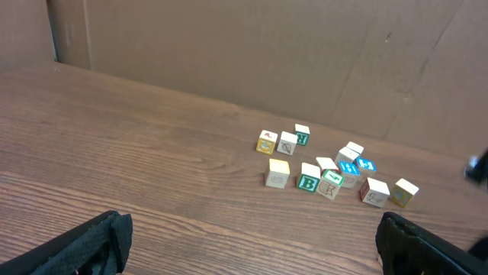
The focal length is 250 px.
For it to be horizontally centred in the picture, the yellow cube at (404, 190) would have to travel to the left.
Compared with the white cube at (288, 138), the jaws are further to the left in the image.
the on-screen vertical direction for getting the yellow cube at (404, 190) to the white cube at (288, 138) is up
